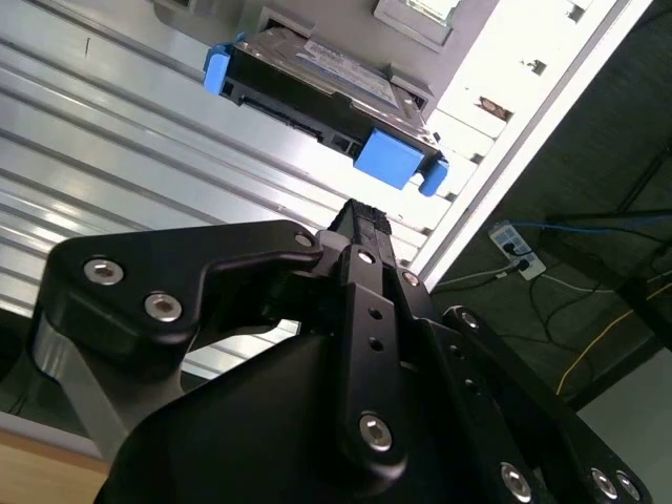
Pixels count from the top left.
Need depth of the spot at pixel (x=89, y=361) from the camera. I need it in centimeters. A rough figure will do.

7

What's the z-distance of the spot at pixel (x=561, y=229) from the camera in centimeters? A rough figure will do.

127

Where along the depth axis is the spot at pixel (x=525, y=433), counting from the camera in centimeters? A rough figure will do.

10

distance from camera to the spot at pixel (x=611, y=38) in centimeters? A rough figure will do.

30

